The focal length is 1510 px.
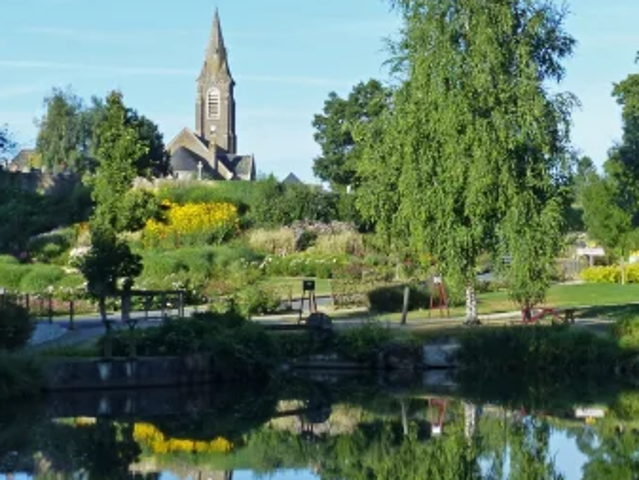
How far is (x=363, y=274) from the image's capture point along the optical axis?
154ft

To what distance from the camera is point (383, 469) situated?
62.3 ft

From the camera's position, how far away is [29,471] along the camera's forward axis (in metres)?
18.2

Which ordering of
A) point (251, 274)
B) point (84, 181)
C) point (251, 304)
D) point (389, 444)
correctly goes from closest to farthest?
point (389, 444)
point (251, 304)
point (251, 274)
point (84, 181)

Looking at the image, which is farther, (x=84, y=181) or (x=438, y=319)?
(x=84, y=181)

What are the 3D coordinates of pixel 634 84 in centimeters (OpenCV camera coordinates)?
(1606, -795, 7633)

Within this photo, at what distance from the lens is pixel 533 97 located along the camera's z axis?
34044 millimetres

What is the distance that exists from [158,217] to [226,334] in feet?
63.5

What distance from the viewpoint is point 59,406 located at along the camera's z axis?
2527 cm

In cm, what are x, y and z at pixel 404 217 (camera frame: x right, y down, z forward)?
(198, -53, 3501)

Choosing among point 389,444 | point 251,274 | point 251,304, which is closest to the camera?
point 389,444

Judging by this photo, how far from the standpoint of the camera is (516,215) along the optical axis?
112 ft

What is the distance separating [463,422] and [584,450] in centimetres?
351

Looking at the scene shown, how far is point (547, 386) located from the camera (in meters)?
30.2

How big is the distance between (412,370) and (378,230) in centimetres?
477

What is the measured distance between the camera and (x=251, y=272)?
4798 cm

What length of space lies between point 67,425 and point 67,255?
34.8m

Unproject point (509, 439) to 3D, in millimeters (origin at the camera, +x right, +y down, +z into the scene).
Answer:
(2740, 2881, 21728)

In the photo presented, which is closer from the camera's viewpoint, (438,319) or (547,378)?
(547,378)

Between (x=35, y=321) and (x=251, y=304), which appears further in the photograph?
(x=251, y=304)

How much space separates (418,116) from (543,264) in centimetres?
446

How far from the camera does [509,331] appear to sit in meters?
33.1

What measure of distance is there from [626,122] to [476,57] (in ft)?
52.8
